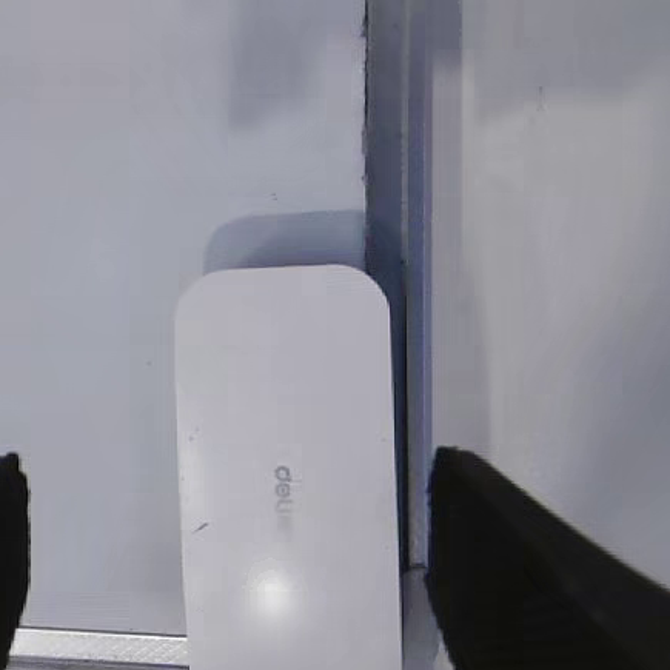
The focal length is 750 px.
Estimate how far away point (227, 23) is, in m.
0.233
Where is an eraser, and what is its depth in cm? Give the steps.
Position in the image: (287, 485)
Opposite edges: (180, 498), (395, 490)
Apparent size = √((395 - 180)² + (498 - 490)²) = 215 px
Physical size ≈ 6.2 cm
Distance from the camera = focal length · physical size / apparent size = 750 · 6.2 / 215 = 21.6 cm
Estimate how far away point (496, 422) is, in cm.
23.4
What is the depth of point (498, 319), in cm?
23.2
